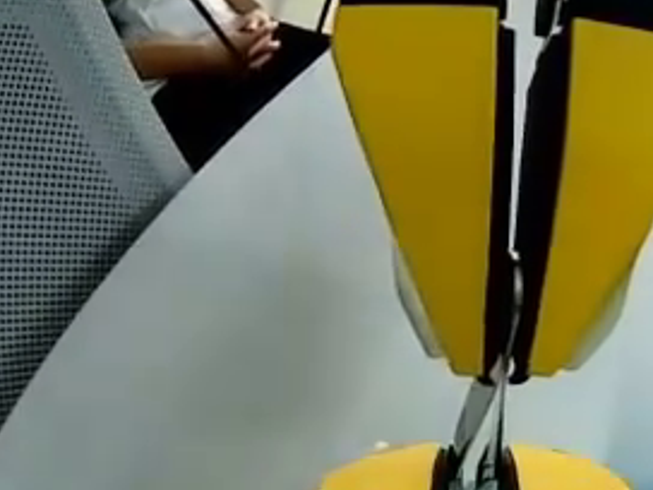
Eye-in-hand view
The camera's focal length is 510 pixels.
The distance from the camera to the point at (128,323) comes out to two hundred thirteen millimetres.
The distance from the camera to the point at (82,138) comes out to two hundred thirty-nine millimetres.
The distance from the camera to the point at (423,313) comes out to sixty-two millimetres.
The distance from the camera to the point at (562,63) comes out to fifty-four millimetres.
